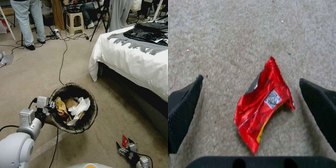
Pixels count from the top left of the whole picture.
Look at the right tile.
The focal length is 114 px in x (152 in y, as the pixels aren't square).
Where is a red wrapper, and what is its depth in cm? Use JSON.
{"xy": [261, 105], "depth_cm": 11.1}
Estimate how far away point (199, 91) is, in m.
0.113
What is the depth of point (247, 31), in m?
0.181
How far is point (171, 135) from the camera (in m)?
0.071
